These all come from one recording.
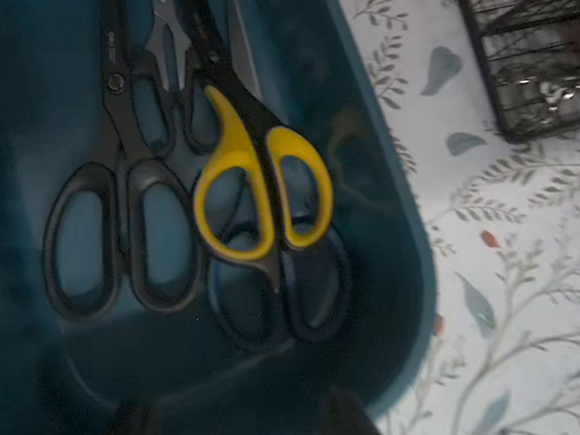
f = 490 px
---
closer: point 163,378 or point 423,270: point 423,270
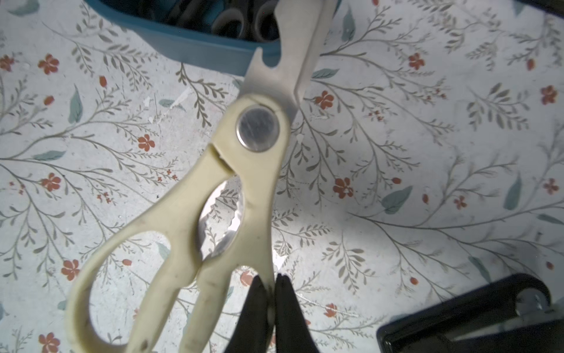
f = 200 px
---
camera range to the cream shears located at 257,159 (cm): 9
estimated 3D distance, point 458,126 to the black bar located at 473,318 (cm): 17
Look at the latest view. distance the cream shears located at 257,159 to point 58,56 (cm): 22
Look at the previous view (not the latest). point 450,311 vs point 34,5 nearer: point 34,5
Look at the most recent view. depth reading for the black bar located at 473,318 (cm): 18
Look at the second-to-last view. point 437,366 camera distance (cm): 26
